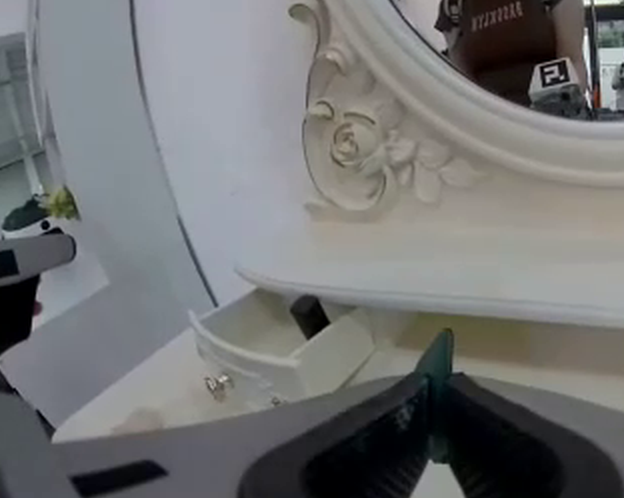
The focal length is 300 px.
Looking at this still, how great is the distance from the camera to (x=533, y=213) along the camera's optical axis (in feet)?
0.698

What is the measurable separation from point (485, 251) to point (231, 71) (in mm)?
509

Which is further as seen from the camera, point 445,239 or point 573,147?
point 445,239

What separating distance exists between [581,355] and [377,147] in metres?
0.279

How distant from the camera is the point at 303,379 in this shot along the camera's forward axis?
206mm

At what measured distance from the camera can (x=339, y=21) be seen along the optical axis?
0.255m

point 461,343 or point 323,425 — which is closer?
point 323,425

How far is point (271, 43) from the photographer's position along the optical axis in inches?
16.26

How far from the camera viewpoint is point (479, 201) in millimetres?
247

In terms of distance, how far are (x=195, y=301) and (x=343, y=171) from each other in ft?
2.532

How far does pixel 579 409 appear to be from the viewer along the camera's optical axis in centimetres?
5.6

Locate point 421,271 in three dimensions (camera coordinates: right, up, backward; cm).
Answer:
(8.4, -1.8, -22.7)

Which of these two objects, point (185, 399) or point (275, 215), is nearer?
point (185, 399)

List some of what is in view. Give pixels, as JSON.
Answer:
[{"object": "drawer", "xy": [277, 351]}]

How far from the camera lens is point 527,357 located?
20.5 cm

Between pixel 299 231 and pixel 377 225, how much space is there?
0.117 meters

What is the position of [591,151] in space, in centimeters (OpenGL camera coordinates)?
(19.6, 7.3, -14.7)

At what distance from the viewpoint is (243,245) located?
714 mm
